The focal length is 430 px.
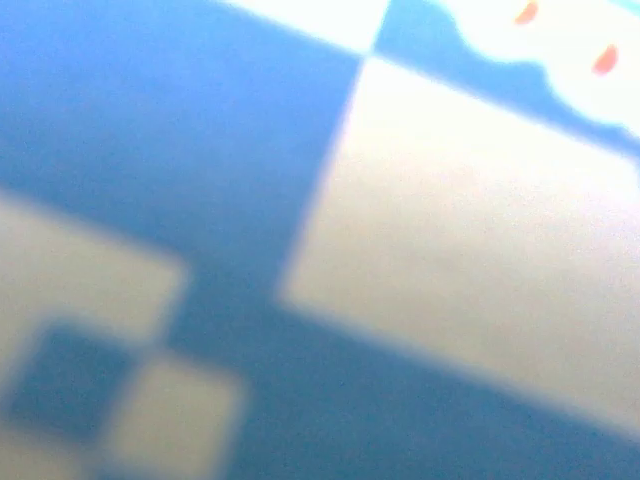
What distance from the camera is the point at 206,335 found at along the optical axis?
17 millimetres

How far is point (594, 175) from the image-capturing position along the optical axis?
2.5cm

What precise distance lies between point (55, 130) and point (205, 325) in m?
0.01

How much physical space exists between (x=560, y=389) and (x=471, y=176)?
1.1cm

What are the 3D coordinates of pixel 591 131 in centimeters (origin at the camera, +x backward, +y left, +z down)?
(-2.7, -1.7, -0.7)

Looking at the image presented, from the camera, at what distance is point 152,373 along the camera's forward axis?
0.02 m

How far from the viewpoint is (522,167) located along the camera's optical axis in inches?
0.96

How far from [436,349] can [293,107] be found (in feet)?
0.05

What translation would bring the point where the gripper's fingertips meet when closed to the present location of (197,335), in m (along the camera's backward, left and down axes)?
(0.132, 0.002, -0.016)

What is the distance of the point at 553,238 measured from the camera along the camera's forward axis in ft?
0.07

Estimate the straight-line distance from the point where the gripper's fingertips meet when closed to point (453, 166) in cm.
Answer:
12.8

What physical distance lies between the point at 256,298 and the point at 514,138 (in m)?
0.02

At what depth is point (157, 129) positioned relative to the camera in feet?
0.07

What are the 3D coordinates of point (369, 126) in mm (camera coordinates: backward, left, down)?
(-23, -3, -6)

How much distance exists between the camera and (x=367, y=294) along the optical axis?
1.9cm

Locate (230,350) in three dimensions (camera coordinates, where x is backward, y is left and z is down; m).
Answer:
(-0.017, 0.004, 0.004)

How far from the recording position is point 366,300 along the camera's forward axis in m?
0.02

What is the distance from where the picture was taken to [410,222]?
0.02 m
